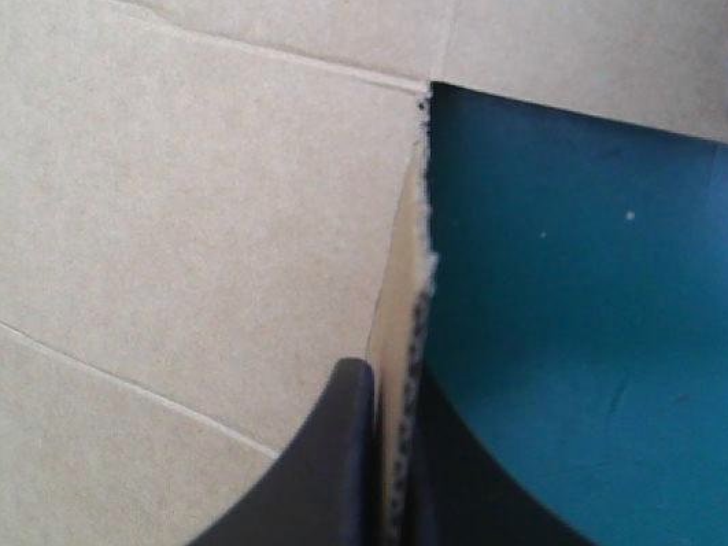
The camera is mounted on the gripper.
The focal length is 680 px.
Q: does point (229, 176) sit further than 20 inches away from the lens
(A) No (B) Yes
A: A
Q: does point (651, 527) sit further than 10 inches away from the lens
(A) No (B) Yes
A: A
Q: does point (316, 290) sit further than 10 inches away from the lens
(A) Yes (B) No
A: B
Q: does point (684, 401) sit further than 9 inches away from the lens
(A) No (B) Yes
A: A
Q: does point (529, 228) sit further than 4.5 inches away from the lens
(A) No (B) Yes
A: B
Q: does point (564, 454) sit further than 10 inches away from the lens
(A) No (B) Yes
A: A
